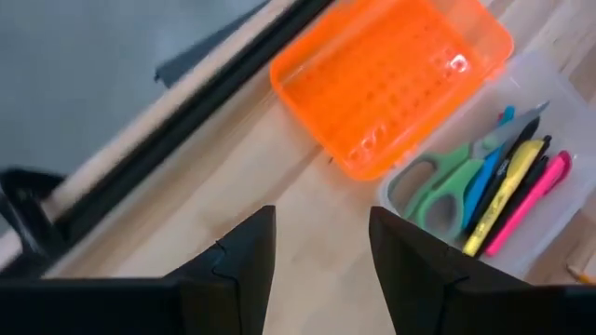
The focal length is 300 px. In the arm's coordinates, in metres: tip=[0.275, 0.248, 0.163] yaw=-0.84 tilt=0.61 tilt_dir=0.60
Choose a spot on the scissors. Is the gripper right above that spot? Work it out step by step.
Scissors: pixel (458, 164)
Going straight down, the gripper lands at: (296, 237)
Error right in the image ≈ 0.147 m
Error up in the image ≈ 0.065 m
Image right, in the arm's axes = (cos(yaw), sin(yaw)) = (cos(-0.84), sin(-0.84)) = (0.667, -0.745)
Image up, in the arm's axes = (-sin(yaw), cos(yaw)) = (0.745, 0.667)
Move = error right × image right + error up × image up = 0.147 × (0.667, -0.745) + 0.065 × (0.745, 0.667) = (0.146, -0.066) m
Goal = tip + move = (0.275, 0.248) + (0.146, -0.066) = (0.421, 0.182) m
Distance to move = √(0.146² + (-0.066)²) = 0.160 m
Lined up (within 0.02 m)? 0.160 ≥ 0.02, so no
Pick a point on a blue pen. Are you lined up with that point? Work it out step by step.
Blue pen: pixel (480, 180)
Going straight down, the gripper lands at: (296, 237)
Error right in the image ≈ 0.169 m
Error up in the image ≈ 0.050 m
Image right, in the arm's axes = (cos(yaw), sin(yaw)) = (cos(-0.84), sin(-0.84)) = (0.667, -0.745)
Image up, in the arm's axes = (-sin(yaw), cos(yaw)) = (0.745, 0.667)
Move = error right × image right + error up × image up = 0.169 × (0.667, -0.745) + 0.050 × (0.745, 0.667) = (0.150, -0.093) m
Goal = tip + move = (0.275, 0.248) + (0.150, -0.093) = (0.425, 0.155) m
Distance to move = √(0.150² + (-0.093)²) = 0.176 m
Lined up (within 0.02 m)? 0.176 ≥ 0.02, so no
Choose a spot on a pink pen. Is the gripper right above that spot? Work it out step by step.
Pink pen: pixel (560, 167)
Going straight down, the gripper lands at: (296, 237)
Error right in the image ≈ 0.259 m
Error up in the image ≈ 0.067 m
Image right, in the arm's axes = (cos(yaw), sin(yaw)) = (cos(-0.84), sin(-0.84)) = (0.667, -0.745)
Image up, in the arm's axes = (-sin(yaw), cos(yaw)) = (0.745, 0.667)
Move = error right × image right + error up × image up = 0.259 × (0.667, -0.745) + 0.067 × (0.745, 0.667) = (0.223, -0.148) m
Goal = tip + move = (0.275, 0.248) + (0.223, -0.148) = (0.498, 0.100) m
Distance to move = √(0.223² + (-0.148)²) = 0.268 m
Lined up (within 0.02 m)? 0.268 ≥ 0.02, so no
